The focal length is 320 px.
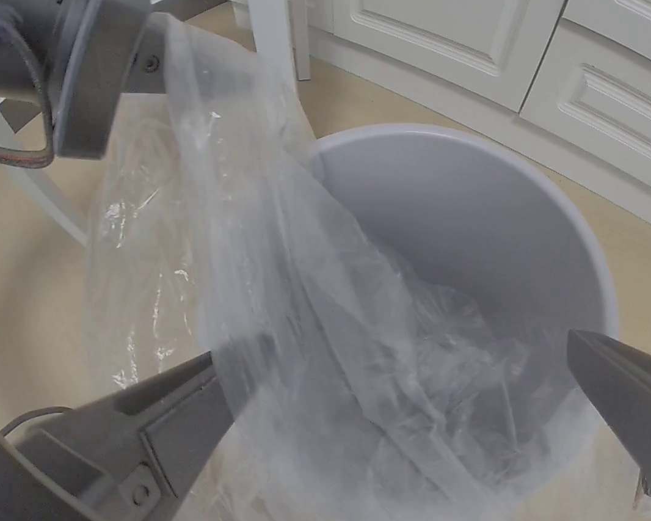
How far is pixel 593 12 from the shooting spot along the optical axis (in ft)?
0.67

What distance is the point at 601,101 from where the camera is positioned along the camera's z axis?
287mm

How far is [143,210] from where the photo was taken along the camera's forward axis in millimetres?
496

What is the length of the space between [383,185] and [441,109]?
390mm

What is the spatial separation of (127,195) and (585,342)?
0.62 meters

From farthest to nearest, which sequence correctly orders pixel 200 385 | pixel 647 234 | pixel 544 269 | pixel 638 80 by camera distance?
pixel 647 234 → pixel 638 80 → pixel 544 269 → pixel 200 385

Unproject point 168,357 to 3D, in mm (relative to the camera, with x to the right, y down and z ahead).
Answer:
(-199, 125, 401)

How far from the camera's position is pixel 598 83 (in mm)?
274

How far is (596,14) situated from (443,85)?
28.8 centimetres

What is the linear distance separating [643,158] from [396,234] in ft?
1.34

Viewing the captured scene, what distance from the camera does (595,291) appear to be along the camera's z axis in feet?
0.47

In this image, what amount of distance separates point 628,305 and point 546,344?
0.33 metres

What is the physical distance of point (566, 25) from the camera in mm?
245

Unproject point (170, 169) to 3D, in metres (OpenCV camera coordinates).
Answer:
(-0.274, -0.142, 0.527)

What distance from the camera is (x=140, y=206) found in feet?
1.64

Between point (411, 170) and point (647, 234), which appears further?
point (647, 234)

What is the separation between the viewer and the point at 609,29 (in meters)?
0.20

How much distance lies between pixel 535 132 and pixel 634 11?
255 mm

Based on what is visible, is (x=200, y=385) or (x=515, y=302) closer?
(x=200, y=385)

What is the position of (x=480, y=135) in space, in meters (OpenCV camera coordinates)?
(0.280, -0.223, 0.500)

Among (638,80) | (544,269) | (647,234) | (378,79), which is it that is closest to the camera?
(544,269)

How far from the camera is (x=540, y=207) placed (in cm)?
18.0

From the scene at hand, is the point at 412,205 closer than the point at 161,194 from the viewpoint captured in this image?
Yes
